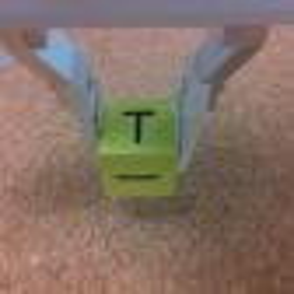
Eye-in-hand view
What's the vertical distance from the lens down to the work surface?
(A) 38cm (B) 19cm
B
